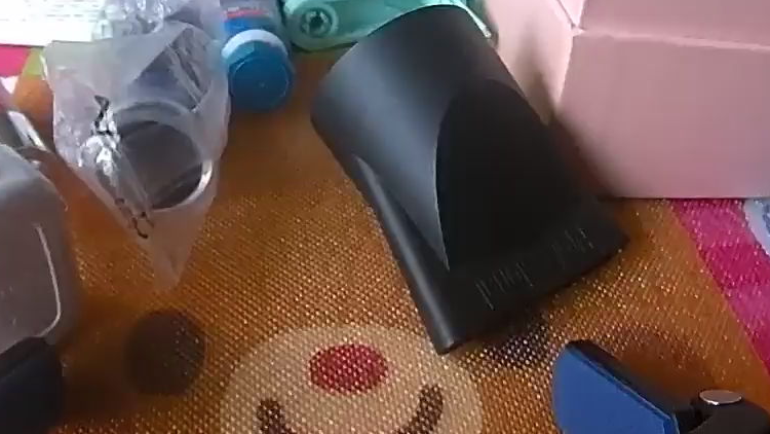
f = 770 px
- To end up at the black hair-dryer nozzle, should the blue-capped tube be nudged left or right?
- right
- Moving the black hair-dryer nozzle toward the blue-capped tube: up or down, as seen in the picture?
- up
